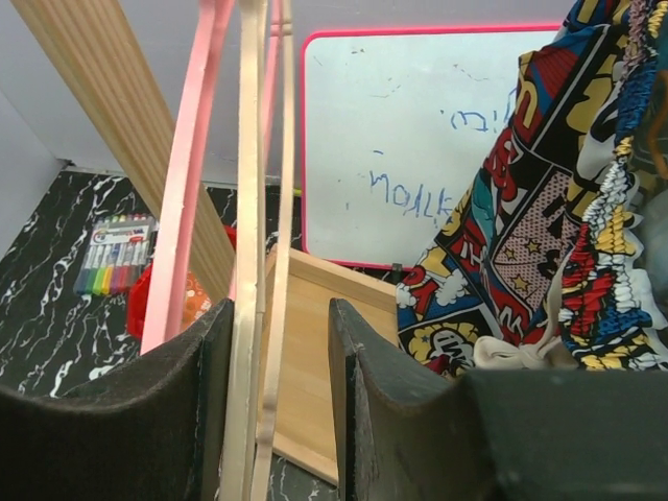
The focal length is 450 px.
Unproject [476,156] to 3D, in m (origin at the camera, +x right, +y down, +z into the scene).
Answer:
(0.170, -0.114, 0.558)

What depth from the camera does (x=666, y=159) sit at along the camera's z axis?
228mm

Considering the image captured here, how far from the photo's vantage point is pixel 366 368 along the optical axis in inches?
3.33

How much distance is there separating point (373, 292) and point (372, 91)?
9.86 inches

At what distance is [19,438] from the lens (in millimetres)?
38

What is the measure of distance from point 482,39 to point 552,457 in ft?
1.84

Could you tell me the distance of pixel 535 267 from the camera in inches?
15.13

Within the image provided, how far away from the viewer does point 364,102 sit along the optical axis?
56.2 cm

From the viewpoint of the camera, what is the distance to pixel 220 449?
11.8 centimetres

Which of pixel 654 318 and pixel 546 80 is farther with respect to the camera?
pixel 546 80

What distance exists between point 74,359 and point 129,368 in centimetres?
61.3

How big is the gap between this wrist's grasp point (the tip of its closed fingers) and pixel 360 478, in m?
0.07

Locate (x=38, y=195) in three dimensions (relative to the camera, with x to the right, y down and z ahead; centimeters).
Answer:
(-52.6, -9.8, 76.6)

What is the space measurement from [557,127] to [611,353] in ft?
0.51

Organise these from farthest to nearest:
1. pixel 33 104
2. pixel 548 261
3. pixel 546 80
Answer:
pixel 33 104 → pixel 548 261 → pixel 546 80

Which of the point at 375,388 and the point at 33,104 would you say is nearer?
the point at 375,388

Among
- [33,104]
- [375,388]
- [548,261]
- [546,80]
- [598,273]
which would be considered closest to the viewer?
[375,388]

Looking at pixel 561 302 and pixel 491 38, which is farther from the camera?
pixel 491 38

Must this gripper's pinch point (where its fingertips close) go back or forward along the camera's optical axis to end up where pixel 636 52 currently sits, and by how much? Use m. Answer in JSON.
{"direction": "forward", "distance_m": 0.058}

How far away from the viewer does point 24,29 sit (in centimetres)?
59.3

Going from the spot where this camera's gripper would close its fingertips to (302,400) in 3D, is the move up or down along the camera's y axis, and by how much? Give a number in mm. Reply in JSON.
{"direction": "down", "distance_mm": 164}

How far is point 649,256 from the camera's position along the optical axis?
0.796ft

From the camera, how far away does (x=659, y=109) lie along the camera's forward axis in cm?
23.0

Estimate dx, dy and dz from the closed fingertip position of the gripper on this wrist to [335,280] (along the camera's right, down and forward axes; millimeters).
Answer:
(19, 20, 456)

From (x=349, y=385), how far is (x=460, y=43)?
517 millimetres

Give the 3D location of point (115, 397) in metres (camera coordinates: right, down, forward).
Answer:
(-0.033, 0.022, 0.066)

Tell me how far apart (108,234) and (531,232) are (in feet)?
2.01
